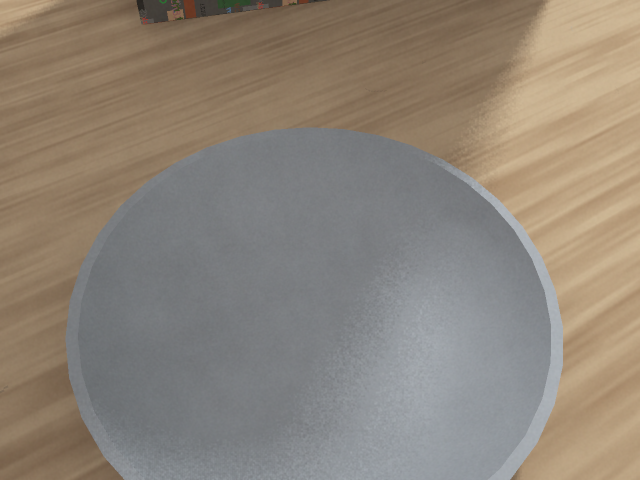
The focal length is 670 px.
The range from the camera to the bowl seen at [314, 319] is 7.6 inches.
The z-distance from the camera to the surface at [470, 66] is 10.8 inches.
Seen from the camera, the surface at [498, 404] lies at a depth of 6.6 inches.
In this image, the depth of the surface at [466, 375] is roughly 7.1 inches.
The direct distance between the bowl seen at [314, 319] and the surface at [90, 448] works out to 2.7 inches.
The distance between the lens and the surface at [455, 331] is 7.5 inches.
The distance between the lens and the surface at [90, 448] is 6.8 inches.
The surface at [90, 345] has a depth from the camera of 6.6 inches.
